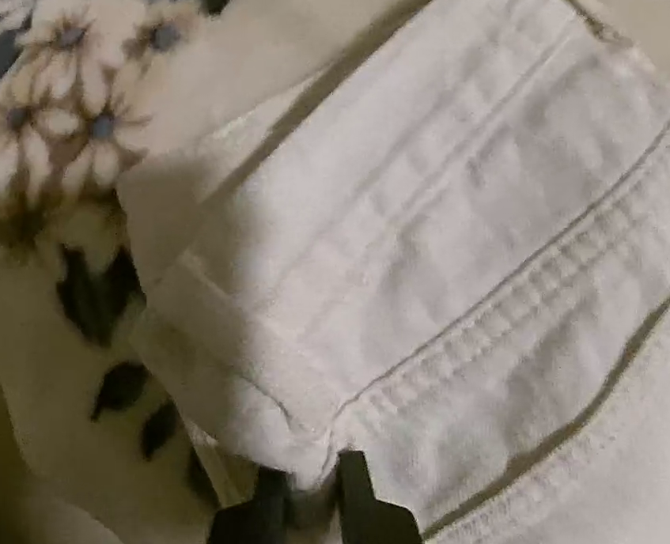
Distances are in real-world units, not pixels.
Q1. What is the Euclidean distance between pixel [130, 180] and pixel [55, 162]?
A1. About 0.027 metres.

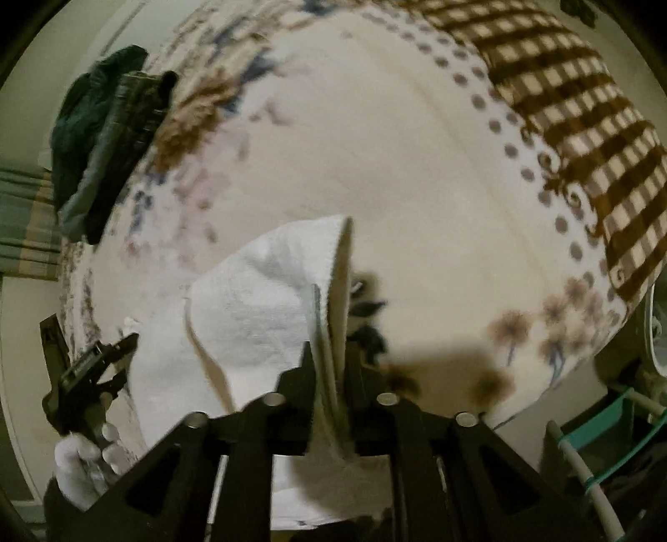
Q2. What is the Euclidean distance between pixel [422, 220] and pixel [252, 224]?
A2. About 0.127 metres.

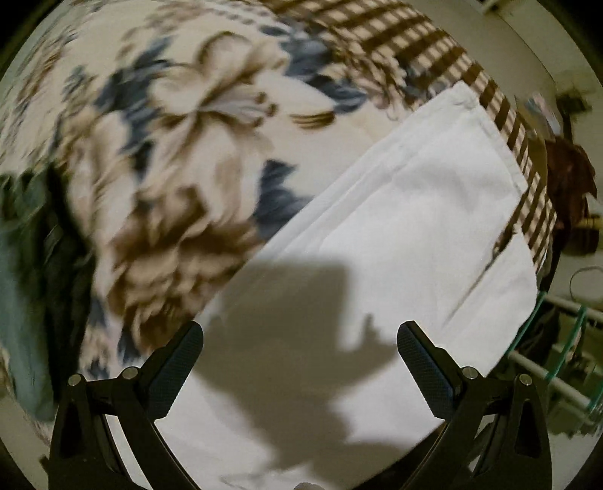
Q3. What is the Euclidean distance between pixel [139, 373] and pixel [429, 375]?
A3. About 0.113 metres.

